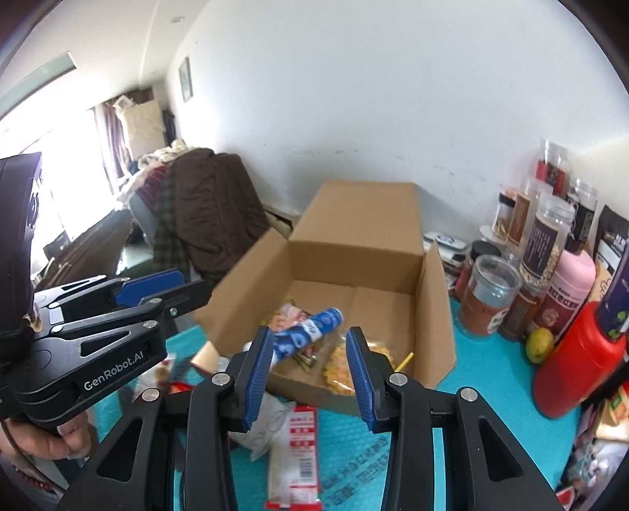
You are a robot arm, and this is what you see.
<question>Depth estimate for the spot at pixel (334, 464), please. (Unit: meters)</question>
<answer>About 0.198 meters.</answer>
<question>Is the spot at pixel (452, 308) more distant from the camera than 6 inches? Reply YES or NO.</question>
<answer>YES</answer>
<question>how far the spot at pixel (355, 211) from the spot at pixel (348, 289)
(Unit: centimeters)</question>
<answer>It's about 15.1 centimeters.</answer>
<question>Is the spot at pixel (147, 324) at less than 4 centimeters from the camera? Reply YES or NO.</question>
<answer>NO</answer>
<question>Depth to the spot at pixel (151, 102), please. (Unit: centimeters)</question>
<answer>Roughly 179.8 centimeters.</answer>
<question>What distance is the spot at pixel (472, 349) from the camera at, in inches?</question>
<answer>The camera is 11.4 inches from the spot at pixel (472, 349).</answer>
